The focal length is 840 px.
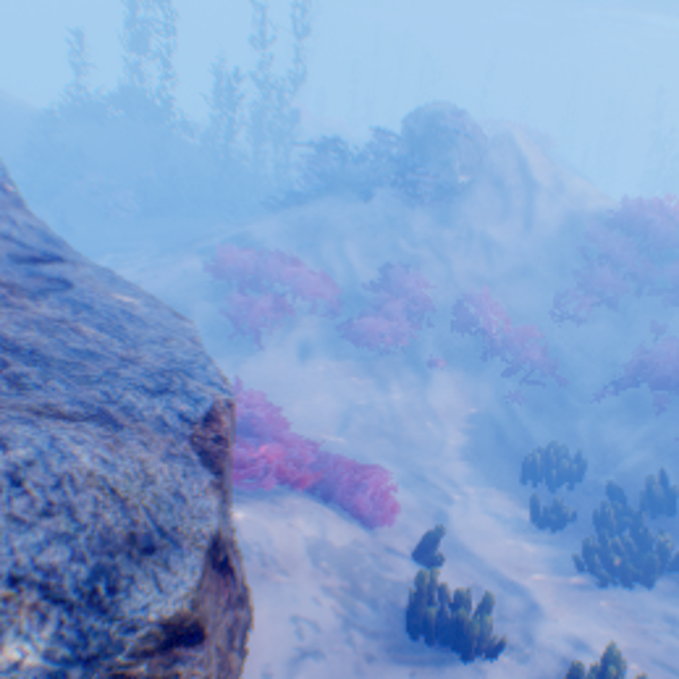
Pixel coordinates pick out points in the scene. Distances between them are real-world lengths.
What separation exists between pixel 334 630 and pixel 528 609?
2738mm

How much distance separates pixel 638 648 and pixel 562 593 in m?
1.68

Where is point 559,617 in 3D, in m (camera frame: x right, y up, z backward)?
(2.59, -3.25, -9.30)

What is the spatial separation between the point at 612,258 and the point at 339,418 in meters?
7.64

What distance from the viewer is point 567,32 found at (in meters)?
74.1

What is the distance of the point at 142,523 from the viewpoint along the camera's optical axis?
3.98 m

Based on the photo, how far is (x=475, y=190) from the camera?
2032 cm

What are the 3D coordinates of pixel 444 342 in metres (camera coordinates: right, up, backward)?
(2.21, -0.08, -16.77)

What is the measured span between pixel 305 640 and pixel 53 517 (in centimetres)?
455

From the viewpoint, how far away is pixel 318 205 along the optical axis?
21.0 metres

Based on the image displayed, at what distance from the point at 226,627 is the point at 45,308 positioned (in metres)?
2.88

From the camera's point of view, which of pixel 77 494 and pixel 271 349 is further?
pixel 271 349

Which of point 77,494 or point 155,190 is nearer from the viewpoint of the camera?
point 77,494

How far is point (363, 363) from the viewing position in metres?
16.0

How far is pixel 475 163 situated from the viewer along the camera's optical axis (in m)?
21.0

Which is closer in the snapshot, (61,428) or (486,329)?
(61,428)

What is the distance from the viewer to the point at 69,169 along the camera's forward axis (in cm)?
2840

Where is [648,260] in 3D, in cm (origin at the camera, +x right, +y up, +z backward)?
(704, 177, -1809)

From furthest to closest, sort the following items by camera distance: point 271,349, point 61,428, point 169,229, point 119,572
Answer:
point 169,229 → point 271,349 → point 61,428 → point 119,572

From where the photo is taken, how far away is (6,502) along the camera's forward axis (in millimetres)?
3713

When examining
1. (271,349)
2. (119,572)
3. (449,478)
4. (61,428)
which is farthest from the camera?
(271,349)

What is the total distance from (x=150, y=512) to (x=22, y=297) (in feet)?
9.17

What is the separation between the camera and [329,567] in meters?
8.75
